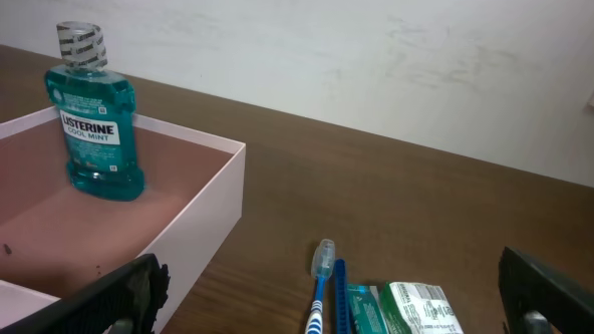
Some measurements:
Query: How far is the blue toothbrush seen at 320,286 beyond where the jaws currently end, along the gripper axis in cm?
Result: 14.5 centimetres or so.
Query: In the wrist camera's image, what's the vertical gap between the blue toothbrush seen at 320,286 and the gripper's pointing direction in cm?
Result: Go 16.1 centimetres down.
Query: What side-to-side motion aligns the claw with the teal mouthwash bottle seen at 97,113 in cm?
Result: It's 20.2 centimetres left.
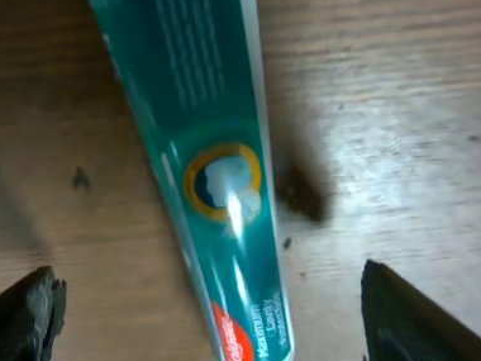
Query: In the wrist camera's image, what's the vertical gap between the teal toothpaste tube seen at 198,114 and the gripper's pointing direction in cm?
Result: Go 4.5 centimetres up.
